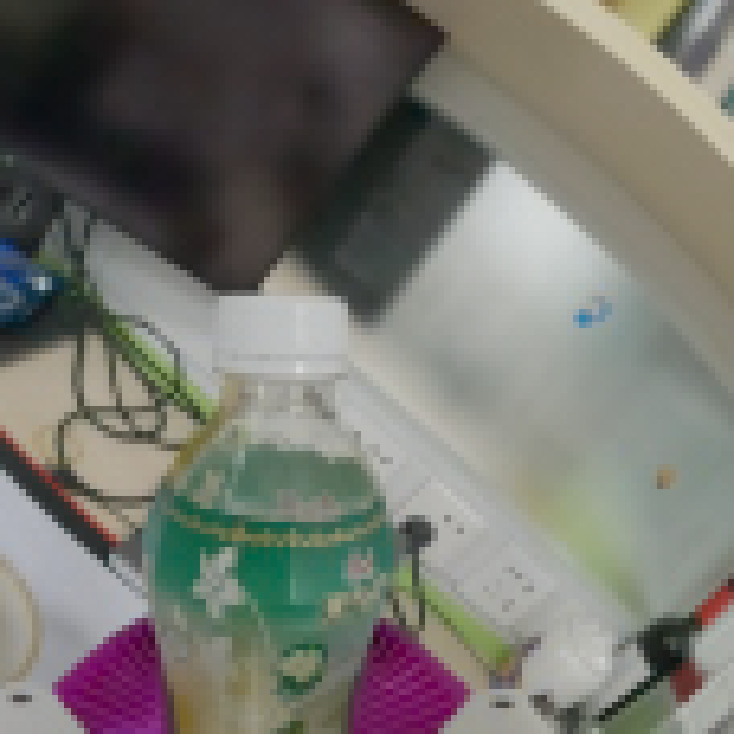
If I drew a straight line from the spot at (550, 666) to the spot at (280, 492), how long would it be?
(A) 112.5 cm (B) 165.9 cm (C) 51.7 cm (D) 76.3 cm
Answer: (C) 51.7 cm
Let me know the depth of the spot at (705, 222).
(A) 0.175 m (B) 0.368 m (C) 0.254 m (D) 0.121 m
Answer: (B) 0.368 m
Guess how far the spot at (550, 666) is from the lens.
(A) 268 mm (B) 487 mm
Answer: (B) 487 mm
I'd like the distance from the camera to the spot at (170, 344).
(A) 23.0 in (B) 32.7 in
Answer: (A) 23.0 in
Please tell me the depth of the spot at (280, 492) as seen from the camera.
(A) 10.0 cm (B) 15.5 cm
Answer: (A) 10.0 cm
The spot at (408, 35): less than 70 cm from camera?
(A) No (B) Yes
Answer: (B) Yes
